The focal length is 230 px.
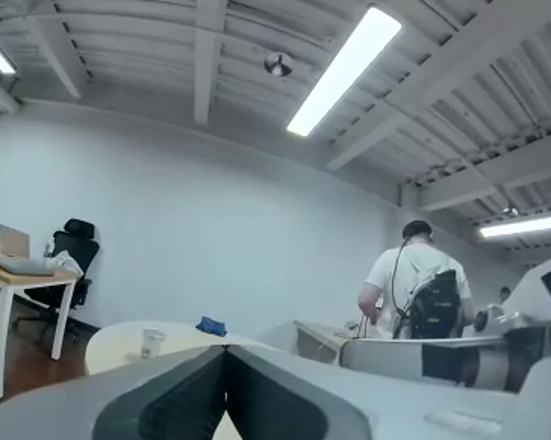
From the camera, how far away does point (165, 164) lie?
2.142 metres

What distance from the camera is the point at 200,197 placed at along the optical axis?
2.205m

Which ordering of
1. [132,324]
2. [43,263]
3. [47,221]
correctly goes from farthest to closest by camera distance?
[47,221]
[43,263]
[132,324]

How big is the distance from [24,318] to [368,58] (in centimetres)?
306.2

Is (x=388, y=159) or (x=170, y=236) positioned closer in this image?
(x=170, y=236)

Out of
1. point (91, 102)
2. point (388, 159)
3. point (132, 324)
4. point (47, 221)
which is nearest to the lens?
point (132, 324)

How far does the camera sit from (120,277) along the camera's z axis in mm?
1810

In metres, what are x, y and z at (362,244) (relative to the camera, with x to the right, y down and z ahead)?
(1.063, 0.282, 2.765)

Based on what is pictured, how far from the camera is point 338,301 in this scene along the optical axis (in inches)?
99.77

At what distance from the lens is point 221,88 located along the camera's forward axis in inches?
81.91

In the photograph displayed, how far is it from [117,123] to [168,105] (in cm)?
60.8

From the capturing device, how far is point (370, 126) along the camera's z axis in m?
2.002

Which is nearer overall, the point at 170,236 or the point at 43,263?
the point at 43,263

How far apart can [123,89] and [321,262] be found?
2965mm

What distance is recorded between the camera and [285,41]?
150.8 centimetres

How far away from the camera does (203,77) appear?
1.634 m

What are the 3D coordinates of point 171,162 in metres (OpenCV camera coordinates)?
(-1.047, -0.614, 2.166)

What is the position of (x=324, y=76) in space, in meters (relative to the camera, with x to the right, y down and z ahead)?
(0.301, -0.814, 1.216)

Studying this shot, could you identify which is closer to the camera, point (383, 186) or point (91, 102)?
point (91, 102)

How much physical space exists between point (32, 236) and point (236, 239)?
2.197 meters

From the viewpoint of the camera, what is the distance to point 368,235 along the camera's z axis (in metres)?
2.818

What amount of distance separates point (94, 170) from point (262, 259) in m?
2.002

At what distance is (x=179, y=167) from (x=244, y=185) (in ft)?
2.312
